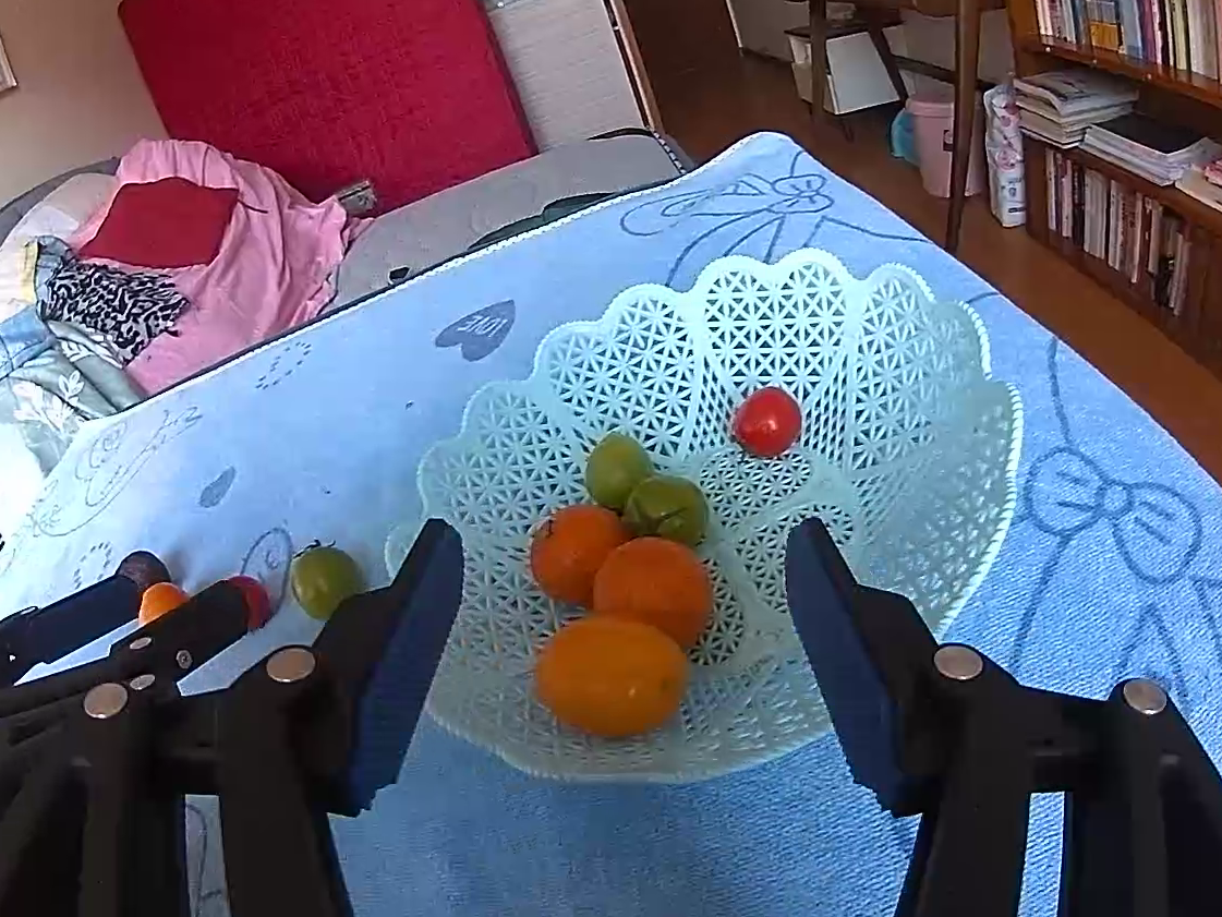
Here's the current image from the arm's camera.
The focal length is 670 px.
1. Should a centred tool travel towards or away from the left side of the frame to grab the white lattice basket at (907,455)?
away from
2. If the camera pans right, will the white lattice basket at (907,455) drift toward the middle of the frame?
yes
